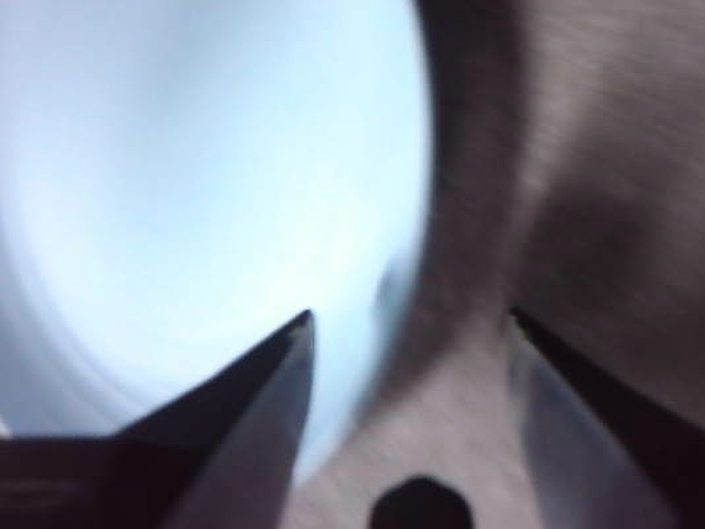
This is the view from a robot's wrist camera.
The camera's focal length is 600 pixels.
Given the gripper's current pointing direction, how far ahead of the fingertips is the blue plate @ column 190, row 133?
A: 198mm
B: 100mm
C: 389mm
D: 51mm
D
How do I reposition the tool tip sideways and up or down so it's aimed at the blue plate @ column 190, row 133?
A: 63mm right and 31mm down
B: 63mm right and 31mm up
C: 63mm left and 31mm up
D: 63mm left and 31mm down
C
